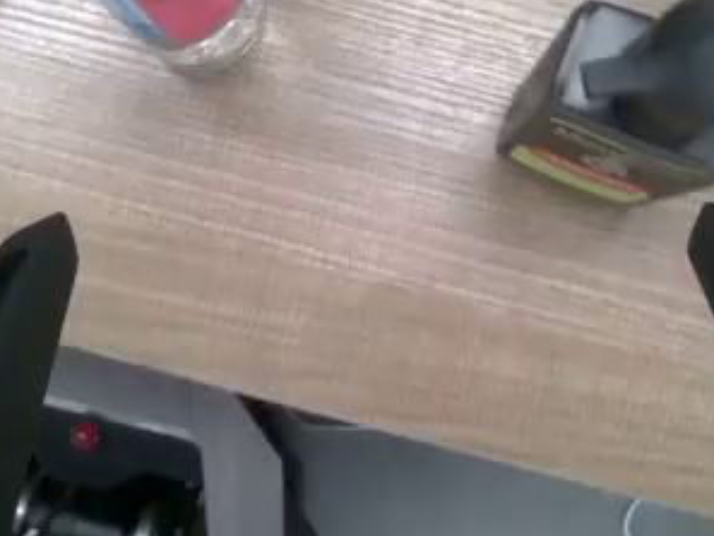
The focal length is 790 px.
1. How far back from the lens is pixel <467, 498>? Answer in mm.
Roughly 1085 millimetres from the viewpoint.
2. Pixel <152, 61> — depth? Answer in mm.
That's 333 millimetres.
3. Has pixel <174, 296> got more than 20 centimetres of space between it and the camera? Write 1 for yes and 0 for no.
1
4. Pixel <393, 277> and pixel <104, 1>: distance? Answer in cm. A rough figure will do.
Estimated: 15 centimetres.
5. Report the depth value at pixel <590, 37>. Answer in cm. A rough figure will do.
Roughly 23 centimetres.
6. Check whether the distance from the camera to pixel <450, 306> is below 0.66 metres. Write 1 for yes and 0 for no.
1
